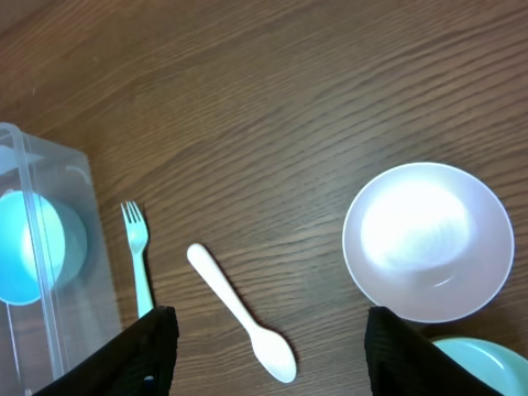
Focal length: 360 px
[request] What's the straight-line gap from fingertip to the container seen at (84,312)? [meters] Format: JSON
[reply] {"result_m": 0.321}
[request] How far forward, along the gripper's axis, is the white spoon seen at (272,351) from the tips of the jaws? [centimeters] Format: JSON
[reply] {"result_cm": 17.0}
